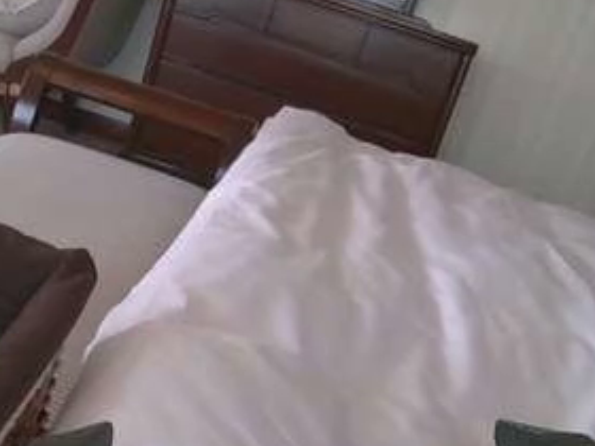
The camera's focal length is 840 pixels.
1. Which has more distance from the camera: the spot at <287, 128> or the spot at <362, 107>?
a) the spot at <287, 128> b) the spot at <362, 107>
b)
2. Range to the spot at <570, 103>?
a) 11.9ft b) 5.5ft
a)
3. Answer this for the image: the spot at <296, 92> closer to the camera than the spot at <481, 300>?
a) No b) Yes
a)
